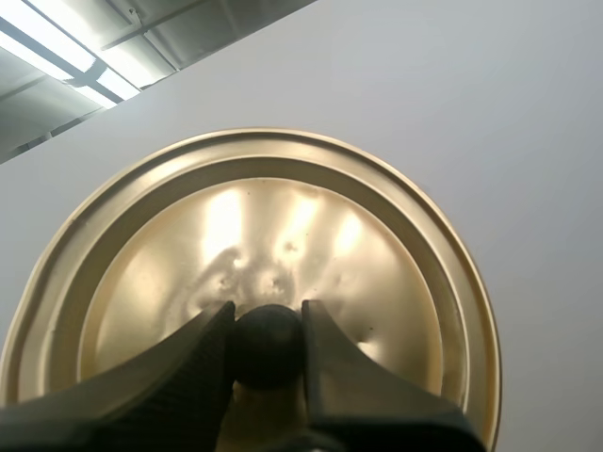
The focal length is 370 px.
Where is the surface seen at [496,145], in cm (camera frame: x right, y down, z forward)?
(13.9, -5.9, 26.9)

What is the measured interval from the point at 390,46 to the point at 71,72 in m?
2.551

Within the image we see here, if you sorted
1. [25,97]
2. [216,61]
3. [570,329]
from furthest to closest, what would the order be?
[25,97] → [216,61] → [570,329]

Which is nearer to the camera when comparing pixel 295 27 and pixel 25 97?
pixel 295 27

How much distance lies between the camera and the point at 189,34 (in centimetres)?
278.6

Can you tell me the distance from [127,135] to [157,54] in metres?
3.064

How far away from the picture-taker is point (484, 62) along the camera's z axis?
0.285m

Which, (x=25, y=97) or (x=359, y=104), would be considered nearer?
(x=359, y=104)

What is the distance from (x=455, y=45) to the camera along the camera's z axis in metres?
0.290

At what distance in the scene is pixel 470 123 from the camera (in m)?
0.273

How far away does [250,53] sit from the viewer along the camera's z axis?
0.975 ft

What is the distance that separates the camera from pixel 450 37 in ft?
0.958

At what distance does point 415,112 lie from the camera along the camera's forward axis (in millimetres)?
278

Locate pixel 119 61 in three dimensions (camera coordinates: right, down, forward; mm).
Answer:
(-1322, -1145, 2538)

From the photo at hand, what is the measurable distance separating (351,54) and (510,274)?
203 millimetres

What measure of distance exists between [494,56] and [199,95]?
0.235 m

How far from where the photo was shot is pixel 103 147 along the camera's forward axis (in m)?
0.280
